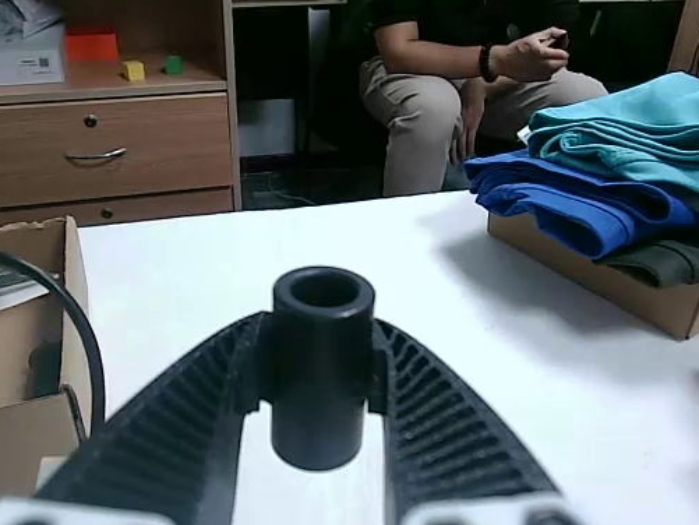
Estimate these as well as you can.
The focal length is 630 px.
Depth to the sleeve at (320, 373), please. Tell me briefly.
The camera is separated from the sleeve at (320, 373) by 122 millimeters.

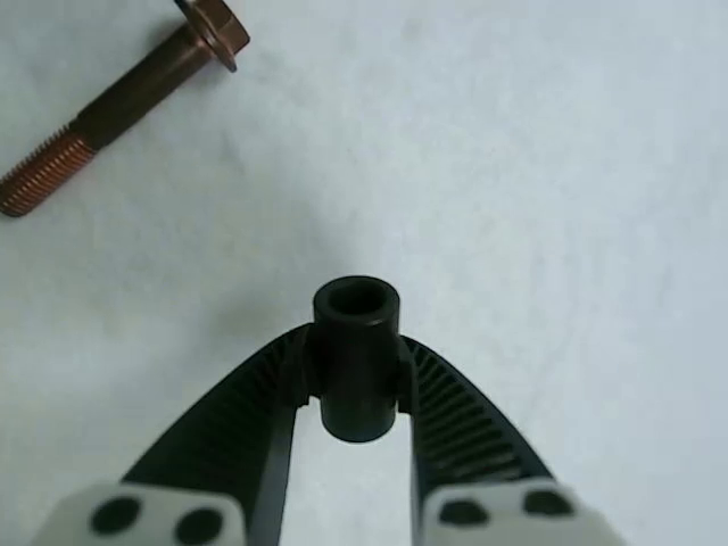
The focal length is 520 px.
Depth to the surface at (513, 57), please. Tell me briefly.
The camera is separated from the surface at (513, 57) by 154 millimeters.

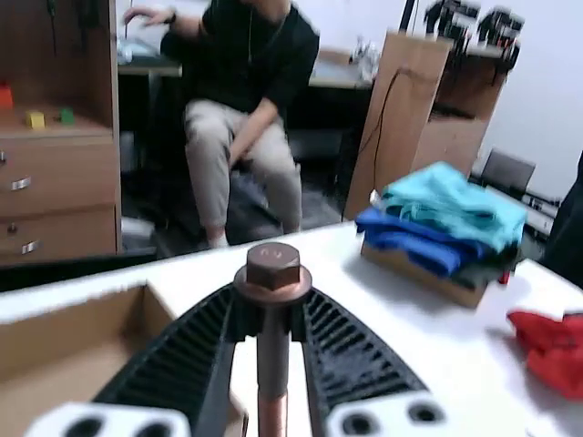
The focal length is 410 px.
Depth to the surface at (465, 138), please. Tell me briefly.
The camera is separated from the surface at (465, 138) by 1837 millimeters.

